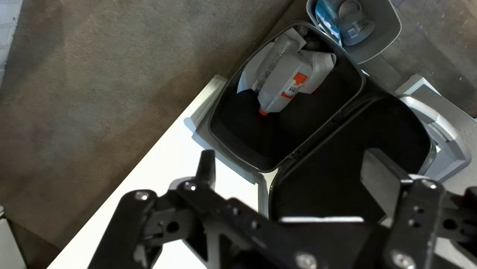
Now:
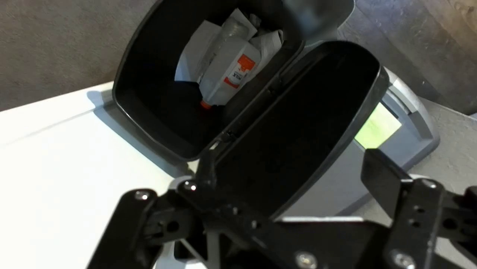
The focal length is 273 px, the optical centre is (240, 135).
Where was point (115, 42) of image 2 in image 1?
[175, 53]
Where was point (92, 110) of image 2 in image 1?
[190, 136]
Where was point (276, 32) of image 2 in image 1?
[329, 54]
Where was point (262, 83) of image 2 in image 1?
[323, 112]
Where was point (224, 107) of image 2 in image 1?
[279, 114]
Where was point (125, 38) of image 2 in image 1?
[184, 49]
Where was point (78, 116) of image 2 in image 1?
[184, 143]
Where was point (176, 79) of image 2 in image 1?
[237, 92]
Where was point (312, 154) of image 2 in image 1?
hidden
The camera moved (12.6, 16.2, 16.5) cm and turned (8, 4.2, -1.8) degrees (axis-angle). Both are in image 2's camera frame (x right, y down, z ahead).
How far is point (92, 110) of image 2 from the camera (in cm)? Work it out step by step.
Match in image 1: (190, 136)
Lens distortion: small
With the camera's turn undone = (190, 136) rotated by (-8, -4.2, 1.8) degrees = (168, 173)
Parallax in x = 168 − 92 = 76 px
Pixels from centre = 168 − 240 = -72 px
Depth = (focal length × move right − pixels from centre × move ahead) / parallax = (273 × 12.6 − (-72) × 16.5) / 76 = (3439.8 − (-1188)) / 76 = 4627.8 / 76 = 60.9 cm
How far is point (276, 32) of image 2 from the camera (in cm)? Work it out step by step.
Match in image 1: (329, 54)
Lens distortion: small
With the camera's turn undone = (329, 54) rotated by (-8, -4.2, 1.8) degrees = (307, 98)
Parallax in y = 98 − 32 = 66 px
Pixels from centre = 98 − 135 = -37 px
Depth = (focal length × move down − pixels from centre × move ahead) / parallax = (273 × 16.2 − (-37) × 16.5) / 66 = (4422.6 − (-610.5)) / 66 = 5033.1 / 66 = 76.3 cm
